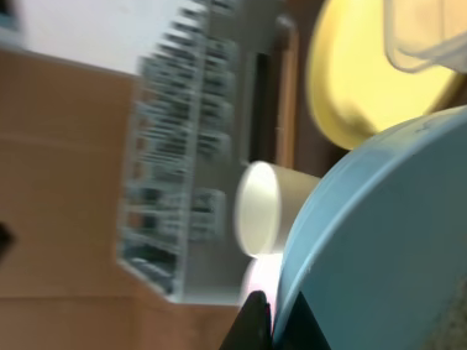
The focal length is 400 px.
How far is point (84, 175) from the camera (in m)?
1.031
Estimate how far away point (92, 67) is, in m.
1.055
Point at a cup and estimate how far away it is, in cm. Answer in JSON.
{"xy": [276, 187], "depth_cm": 31.2}
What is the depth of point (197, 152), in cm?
47.0
